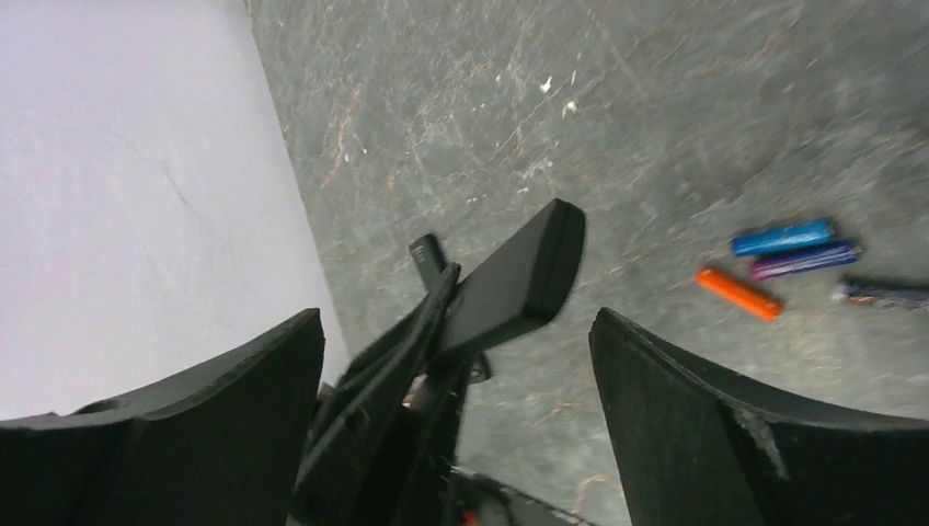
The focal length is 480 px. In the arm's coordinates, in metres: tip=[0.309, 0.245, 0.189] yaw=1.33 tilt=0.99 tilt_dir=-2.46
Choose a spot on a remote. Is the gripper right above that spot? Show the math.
Remote: at (515, 281)
Where the gripper would land: (482, 308)
Gap right in the image ≈ 0.018 m
Gap up in the image ≈ 0.017 m
Image right, in the arm's axes = (cos(yaw), sin(yaw)) = (cos(1.33), sin(1.33)) = (0.238, 0.971)
Image up, in the arm's axes = (-sin(yaw), cos(yaw)) = (-0.971, 0.238)
Move = gap right · image right + gap up · image up = 0.018 · (0.238, 0.971) + 0.017 · (-0.971, 0.238) = (-0.012, 0.022) m
Goal = tip + move = (0.309, 0.245) + (-0.012, 0.022) = (0.297, 0.267) m
Distance to move = √((-0.012)² + 0.022²) = 0.025 m
Lined up (within 0.02 m)? 0.025 ≥ 0.02, so no
